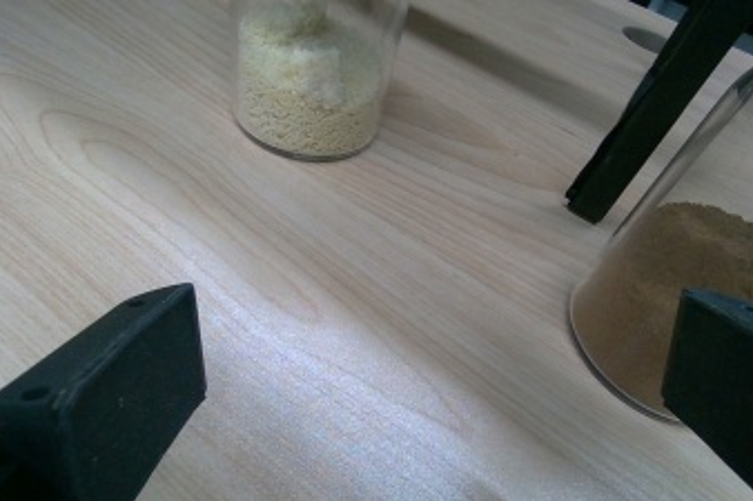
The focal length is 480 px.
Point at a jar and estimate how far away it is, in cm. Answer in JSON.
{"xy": [315, 45], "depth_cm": 15.2}
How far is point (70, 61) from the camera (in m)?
0.189
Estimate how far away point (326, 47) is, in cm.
15.2
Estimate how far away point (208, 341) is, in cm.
12.4
